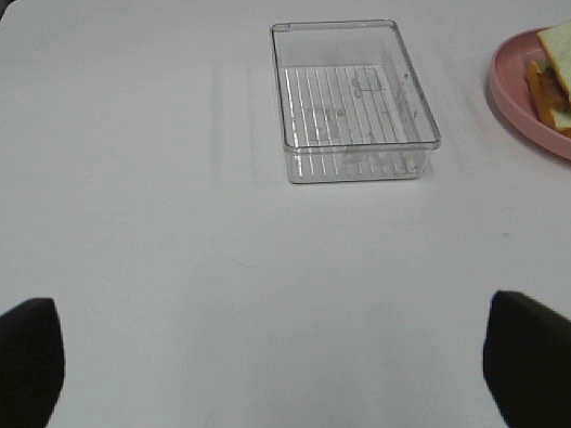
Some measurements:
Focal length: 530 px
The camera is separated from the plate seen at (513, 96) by 55.5 cm.
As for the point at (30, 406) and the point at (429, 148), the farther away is the point at (429, 148).
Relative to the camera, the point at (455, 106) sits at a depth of 55.3 cm.
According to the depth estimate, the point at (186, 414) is 35.0 cm from the camera.
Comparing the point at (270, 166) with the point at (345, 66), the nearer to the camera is the point at (270, 166).
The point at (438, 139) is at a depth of 44.9 cm.
